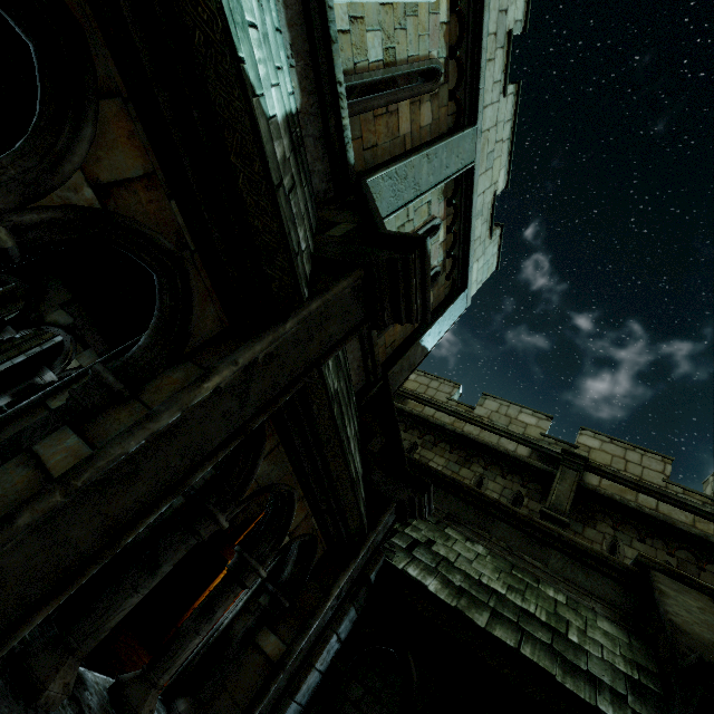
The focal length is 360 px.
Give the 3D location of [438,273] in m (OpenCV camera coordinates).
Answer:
(1.68, -1.70, 7.30)

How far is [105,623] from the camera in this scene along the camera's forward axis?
222cm

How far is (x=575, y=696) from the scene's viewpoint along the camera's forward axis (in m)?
3.63

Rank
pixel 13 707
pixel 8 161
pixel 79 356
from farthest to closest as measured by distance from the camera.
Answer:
pixel 79 356
pixel 13 707
pixel 8 161

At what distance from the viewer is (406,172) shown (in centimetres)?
496

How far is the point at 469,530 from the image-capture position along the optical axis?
589 cm

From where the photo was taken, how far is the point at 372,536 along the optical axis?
4.24m

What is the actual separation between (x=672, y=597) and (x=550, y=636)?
1800 millimetres

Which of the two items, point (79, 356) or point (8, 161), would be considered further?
point (79, 356)

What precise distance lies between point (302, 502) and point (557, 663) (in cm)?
311

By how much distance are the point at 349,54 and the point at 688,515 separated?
1156 centimetres

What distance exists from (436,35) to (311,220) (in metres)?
4.07

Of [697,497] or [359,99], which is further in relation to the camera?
[697,497]

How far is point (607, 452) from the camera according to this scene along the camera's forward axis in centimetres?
999

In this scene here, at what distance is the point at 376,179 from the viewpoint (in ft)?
14.7

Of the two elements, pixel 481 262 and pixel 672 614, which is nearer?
pixel 672 614

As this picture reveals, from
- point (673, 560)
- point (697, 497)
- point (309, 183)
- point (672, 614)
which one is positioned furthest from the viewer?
point (697, 497)

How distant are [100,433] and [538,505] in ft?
34.0

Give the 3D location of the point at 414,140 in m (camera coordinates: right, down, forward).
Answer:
(0.86, -3.23, 5.32)

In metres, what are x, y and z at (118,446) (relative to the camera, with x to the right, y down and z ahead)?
(-1.02, 0.38, 1.53)

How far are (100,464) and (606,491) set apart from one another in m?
11.1

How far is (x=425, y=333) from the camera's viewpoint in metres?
7.05

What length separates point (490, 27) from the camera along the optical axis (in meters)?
5.70
